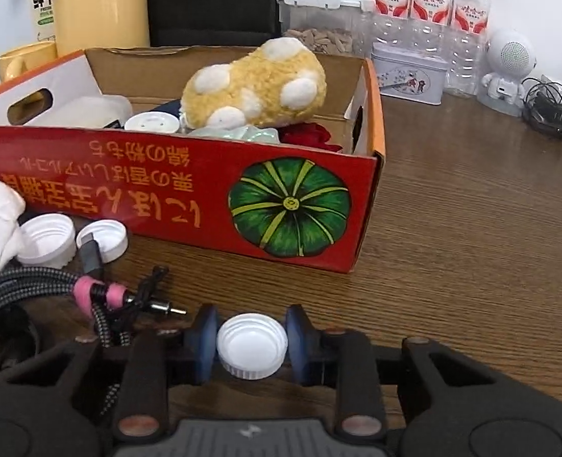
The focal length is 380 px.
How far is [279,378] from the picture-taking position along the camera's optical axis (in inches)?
5.97

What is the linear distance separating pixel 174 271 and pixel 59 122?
0.17 meters

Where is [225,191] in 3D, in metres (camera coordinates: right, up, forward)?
(-0.027, 0.018, 0.182)

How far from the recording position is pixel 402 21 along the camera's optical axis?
48.3cm

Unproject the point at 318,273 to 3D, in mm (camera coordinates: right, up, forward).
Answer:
(20, -24, 203)

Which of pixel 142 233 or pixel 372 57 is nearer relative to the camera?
pixel 142 233

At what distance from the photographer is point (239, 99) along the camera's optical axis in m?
0.23

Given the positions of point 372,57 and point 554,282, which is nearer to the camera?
point 554,282

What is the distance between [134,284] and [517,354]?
20.5 centimetres

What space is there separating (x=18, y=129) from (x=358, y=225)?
200 mm

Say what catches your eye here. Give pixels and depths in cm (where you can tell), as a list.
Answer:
- braided cable (11, 290)
- yellow plush toy (251, 89): 22.8 cm
- white bottle cap (251, 339): 12.3 cm
- red cardboard box (149, 173): 18.4 cm

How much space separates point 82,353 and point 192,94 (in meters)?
0.19

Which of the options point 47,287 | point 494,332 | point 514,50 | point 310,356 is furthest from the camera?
point 514,50

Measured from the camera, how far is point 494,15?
0.47 m

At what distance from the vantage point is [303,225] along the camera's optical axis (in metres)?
0.19

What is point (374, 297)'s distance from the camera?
19.1 cm

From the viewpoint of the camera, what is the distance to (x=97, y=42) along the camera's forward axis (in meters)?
0.41

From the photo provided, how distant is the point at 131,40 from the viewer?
17.39 inches
